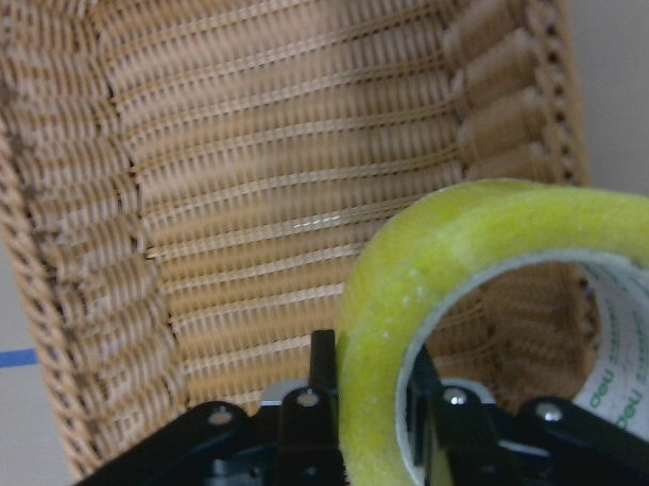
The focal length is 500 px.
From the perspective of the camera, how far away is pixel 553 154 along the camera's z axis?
0.640ft

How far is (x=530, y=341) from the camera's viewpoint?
23.2cm

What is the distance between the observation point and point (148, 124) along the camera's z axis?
26.8 centimetres

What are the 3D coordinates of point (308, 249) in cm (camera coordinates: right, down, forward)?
(-0.9, 0.4, 27.0)

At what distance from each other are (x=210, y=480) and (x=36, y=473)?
274mm

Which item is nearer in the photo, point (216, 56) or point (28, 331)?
point (216, 56)

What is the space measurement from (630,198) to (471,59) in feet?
0.454

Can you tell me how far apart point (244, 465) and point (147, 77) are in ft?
0.732

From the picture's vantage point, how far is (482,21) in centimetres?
21.8

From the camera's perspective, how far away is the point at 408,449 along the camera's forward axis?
0.405 ft

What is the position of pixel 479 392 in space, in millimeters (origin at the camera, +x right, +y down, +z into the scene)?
(39, 37, 124)

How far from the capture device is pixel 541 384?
22.9 centimetres

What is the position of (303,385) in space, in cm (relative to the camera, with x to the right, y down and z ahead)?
(-0.5, 3.6, 12.4)

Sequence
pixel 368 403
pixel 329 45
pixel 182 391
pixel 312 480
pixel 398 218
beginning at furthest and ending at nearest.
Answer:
pixel 182 391 → pixel 329 45 → pixel 398 218 → pixel 368 403 → pixel 312 480

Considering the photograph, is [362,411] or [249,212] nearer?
[362,411]

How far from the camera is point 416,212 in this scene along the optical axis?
5.87 inches

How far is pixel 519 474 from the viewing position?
0.080m

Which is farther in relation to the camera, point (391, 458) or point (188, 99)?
point (188, 99)

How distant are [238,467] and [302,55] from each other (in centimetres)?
21.0

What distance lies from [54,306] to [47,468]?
0.136 meters

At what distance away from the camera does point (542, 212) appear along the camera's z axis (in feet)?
0.377

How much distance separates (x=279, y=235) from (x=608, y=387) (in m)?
0.169

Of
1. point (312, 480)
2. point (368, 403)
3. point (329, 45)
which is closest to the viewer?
point (312, 480)
